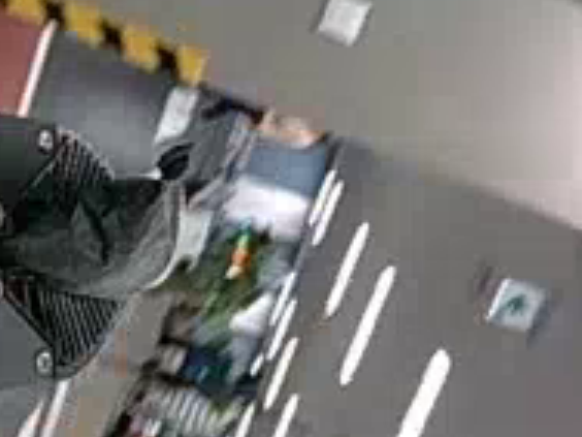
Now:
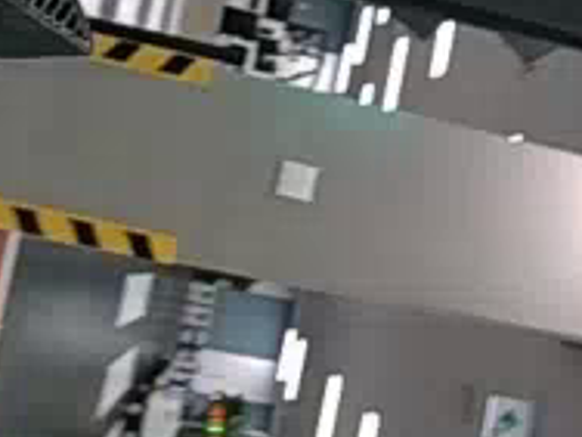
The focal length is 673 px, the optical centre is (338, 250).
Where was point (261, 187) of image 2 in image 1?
[304, 19]
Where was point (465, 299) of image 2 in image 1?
[498, 177]
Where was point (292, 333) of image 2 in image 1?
[331, 175]
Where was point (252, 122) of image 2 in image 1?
out of view
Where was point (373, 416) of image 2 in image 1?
[390, 274]
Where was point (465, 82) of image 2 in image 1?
out of view
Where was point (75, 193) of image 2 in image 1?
out of view
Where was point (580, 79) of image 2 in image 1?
out of view
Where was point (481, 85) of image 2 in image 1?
out of view
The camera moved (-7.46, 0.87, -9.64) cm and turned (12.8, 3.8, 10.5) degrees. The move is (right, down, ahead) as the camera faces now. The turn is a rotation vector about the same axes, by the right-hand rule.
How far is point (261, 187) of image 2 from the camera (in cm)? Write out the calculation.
Same point in image 1: (304, 19)
Lens distortion: small
With the camera's turn undone = (304, 19) rotated by (-12.8, -3.8, -10.5) degrees = (235, 189)
Disparity in x = 235 - 261 = -26 px
Pixels from centre = 235 - 338 = -103 px
Depth = (focal length × move right - pixels from centre × move ahead) / disparity = (673 × (-7.46) - (-103) × (-9.64)) / (-26) = (-5020.58 - 992.92) / (-26) = -6013.5 / (-26) = 231.3 cm
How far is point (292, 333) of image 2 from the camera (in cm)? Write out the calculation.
Same point in image 1: (331, 175)
Lens distortion: small
With the camera's turn undone = (331, 175) rotated by (-12.8, -3.8, -10.5) degrees = (287, 332)
Disparity in x = 287 - 292 = -5 px, too small to triangulate
Depth by eye ≈ 687.7 cm
